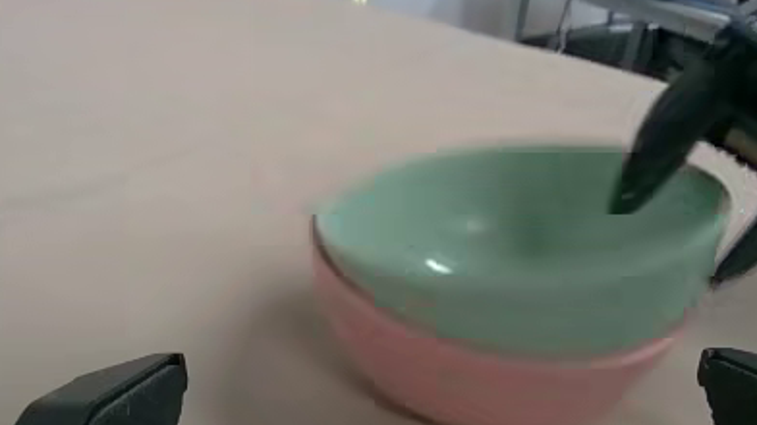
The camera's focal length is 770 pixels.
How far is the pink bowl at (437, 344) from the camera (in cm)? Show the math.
Physical size ≈ 9.8 cm
Edges: (327, 315), (621, 395)
Size in pixels = √((621 - 327)² + (395 - 315)²) = 305 px
Distance from the camera = focal length · physical size / size in pixels = 770 · 9.8 / 305 = 24.7 cm
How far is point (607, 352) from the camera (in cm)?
22.5
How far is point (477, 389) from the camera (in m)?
0.23
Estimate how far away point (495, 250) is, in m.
0.32
